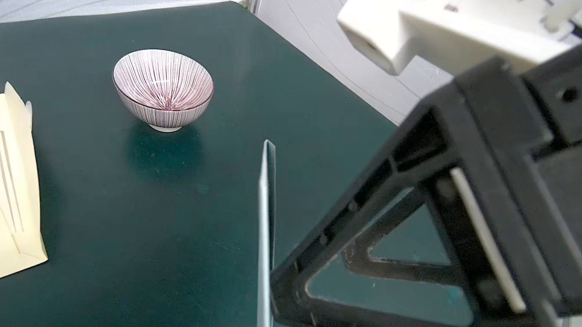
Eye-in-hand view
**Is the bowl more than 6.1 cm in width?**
Yes

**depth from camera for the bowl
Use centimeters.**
From the lens, the bowl is about 38.3 cm away.

